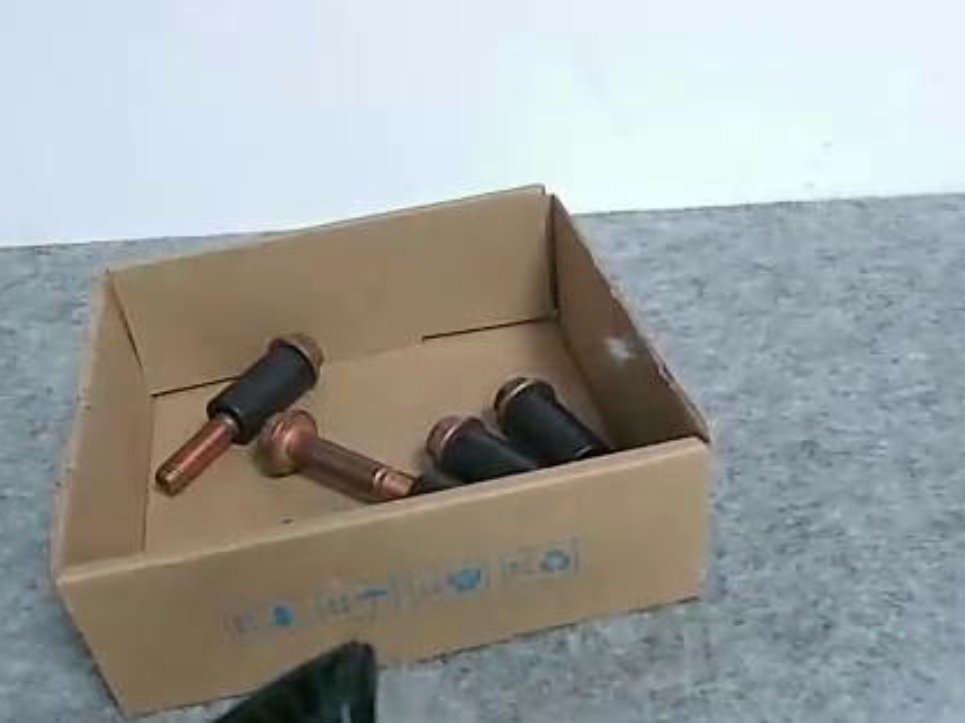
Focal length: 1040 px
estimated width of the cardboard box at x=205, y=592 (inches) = 6.0
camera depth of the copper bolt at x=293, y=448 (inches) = 12.5
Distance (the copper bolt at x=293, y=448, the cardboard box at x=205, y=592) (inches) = 3.5
